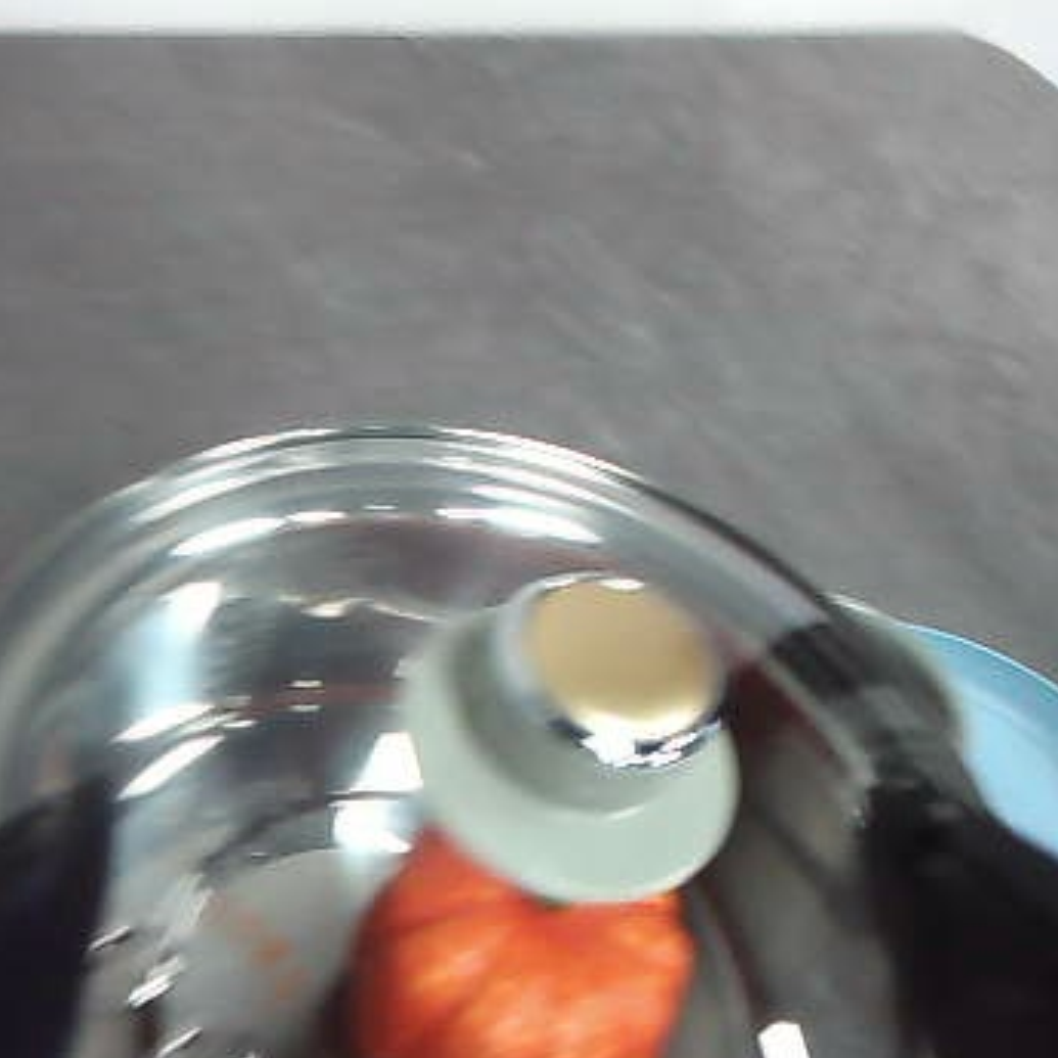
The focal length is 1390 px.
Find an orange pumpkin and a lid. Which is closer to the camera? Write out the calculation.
Orange pumpkin: at (516, 1010), depth ≈ 30.7 cm
Lid: at (311, 642), depth ≈ 37.3 cm
Depths: 30.7 < 37.3
Closer to the camera: orange pumpkin
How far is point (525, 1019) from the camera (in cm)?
30.7
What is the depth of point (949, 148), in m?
0.96
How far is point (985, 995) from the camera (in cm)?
10.7
